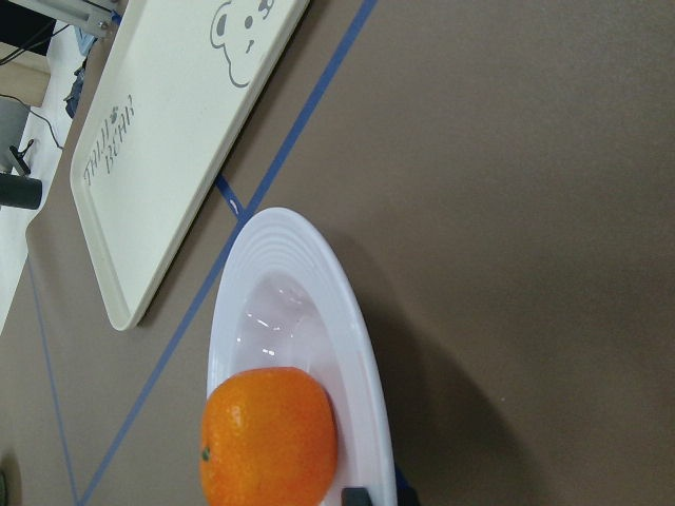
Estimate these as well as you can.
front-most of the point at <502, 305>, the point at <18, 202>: point at <502, 305>
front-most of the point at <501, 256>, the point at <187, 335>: point at <501, 256>
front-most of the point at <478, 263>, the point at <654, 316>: point at <654, 316>
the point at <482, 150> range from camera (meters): 0.218
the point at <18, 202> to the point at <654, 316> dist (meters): 1.256
